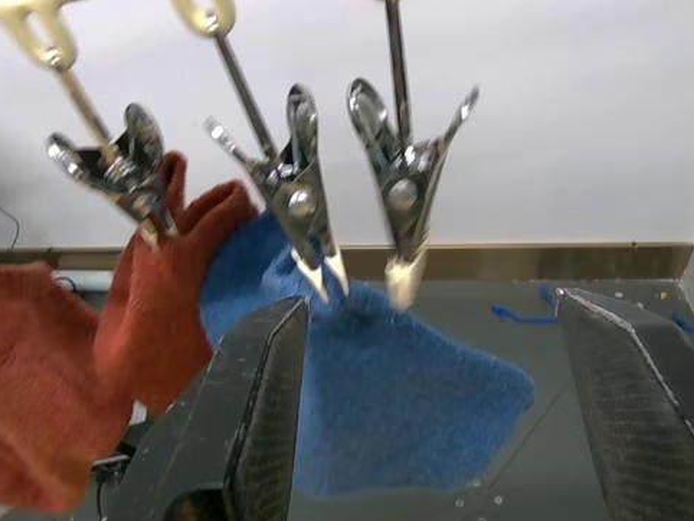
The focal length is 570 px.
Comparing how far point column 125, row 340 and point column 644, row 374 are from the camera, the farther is point column 125, row 340.
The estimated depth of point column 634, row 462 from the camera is 7.0 cm.
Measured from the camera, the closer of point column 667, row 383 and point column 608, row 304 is point column 667, row 383.
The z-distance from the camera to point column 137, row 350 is 23.2 cm.
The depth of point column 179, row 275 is 22.0 cm.
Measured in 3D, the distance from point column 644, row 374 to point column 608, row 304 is 2.1 cm.
